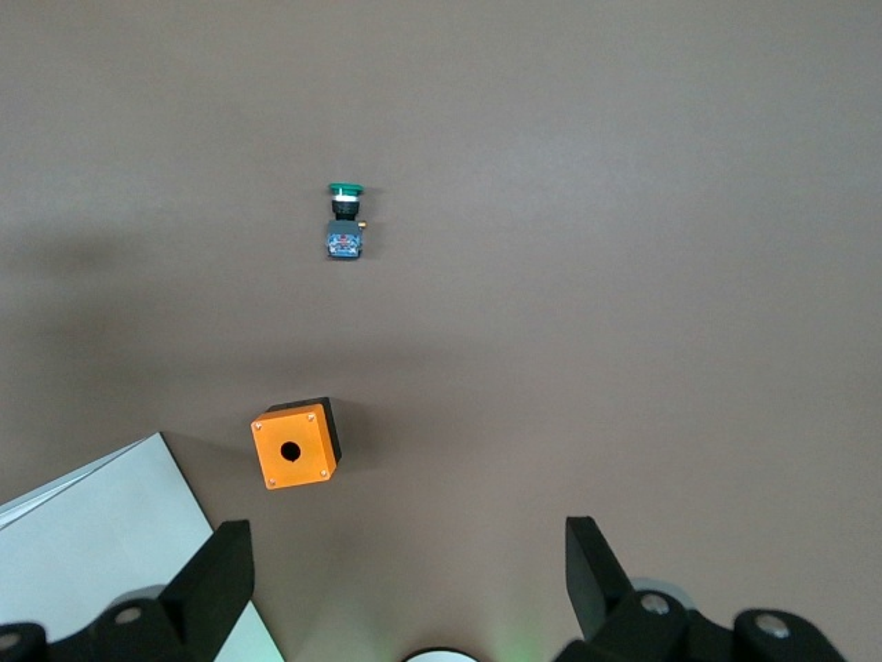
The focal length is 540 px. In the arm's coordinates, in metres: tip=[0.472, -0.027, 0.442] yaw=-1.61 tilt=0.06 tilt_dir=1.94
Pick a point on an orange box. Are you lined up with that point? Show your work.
Orange box: at (295, 433)
Going straight down, the gripper lands at: (451, 330)
Error right in the image ≈ -0.166 m
Error up in the image ≈ -0.101 m
Image right, in the arm's axes = (cos(yaw), sin(yaw)) = (cos(-1.61), sin(-1.61)) = (-0.039, -0.999)
Image up, in the arm's axes = (-sin(yaw), cos(yaw)) = (0.999, -0.039)
Move = error right * image right + error up * image up = -0.166 * (-0.039, -0.999) + (-0.101) * (0.999, -0.039) = (-0.094, 0.170) m
New position = tip + move = (0.472, -0.027) + (-0.094, 0.170) = (0.378, 0.143) m
Length of the move = sqrt((-0.094)^2 + 0.170^2) = 0.194 m
Lined up (within 0.02 m)? 0.194 >= 0.02, so no
